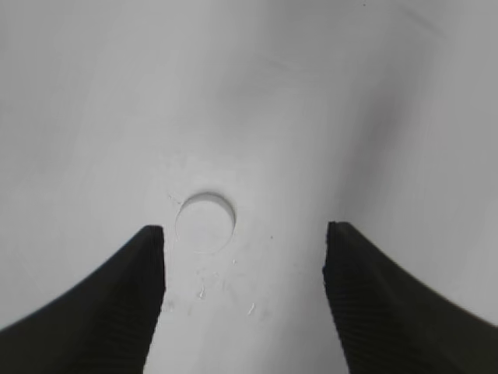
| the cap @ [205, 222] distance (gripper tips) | 14.0cm |
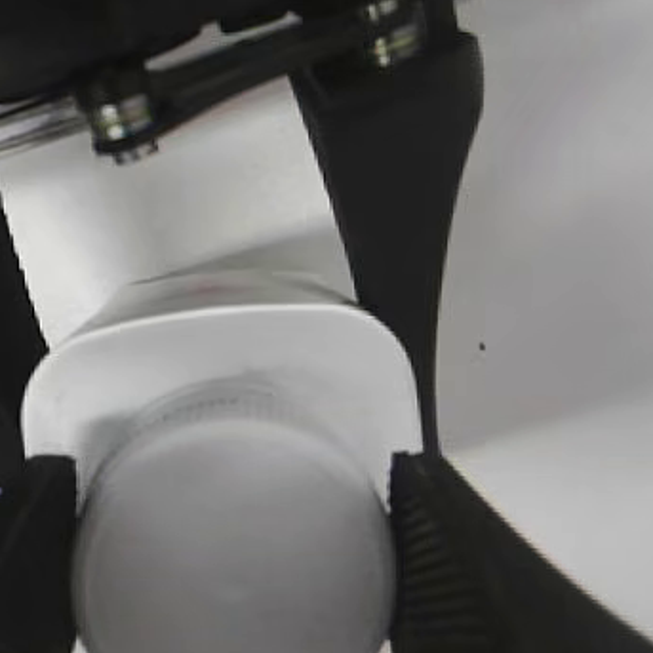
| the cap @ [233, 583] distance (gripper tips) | 2.3cm |
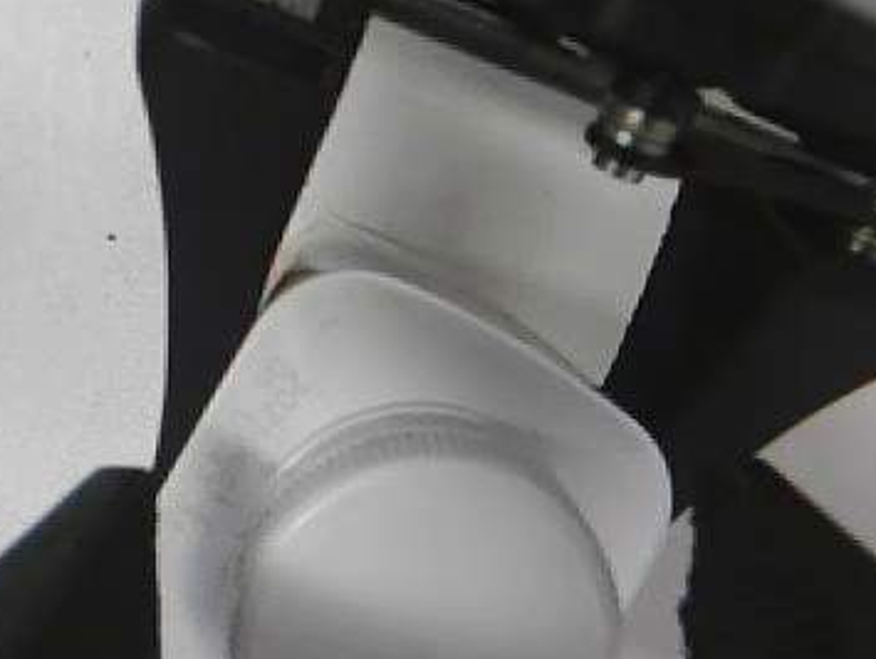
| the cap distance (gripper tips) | 1.4cm |
